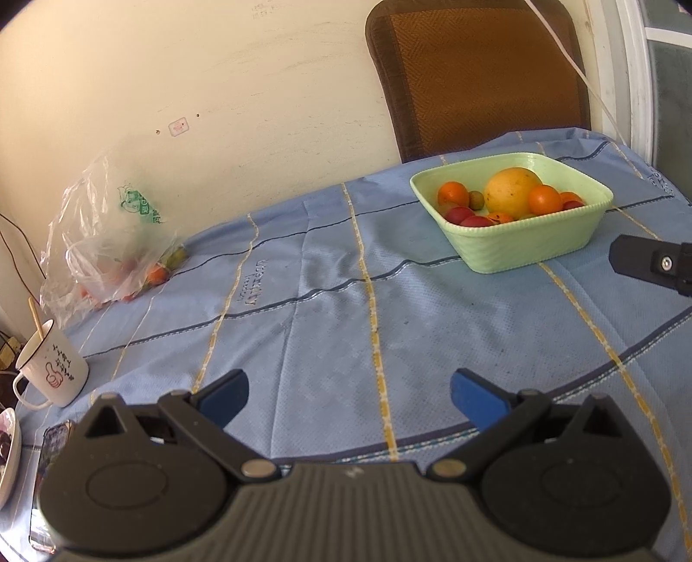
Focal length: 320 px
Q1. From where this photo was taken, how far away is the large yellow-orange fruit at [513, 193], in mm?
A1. approx. 253mm

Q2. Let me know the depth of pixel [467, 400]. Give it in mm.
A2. approx. 117mm

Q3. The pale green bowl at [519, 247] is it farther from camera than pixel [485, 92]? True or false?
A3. false

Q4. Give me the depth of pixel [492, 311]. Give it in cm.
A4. approx. 22cm

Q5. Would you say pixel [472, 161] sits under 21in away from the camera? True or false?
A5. true

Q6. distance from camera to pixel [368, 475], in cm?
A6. approx. 6cm

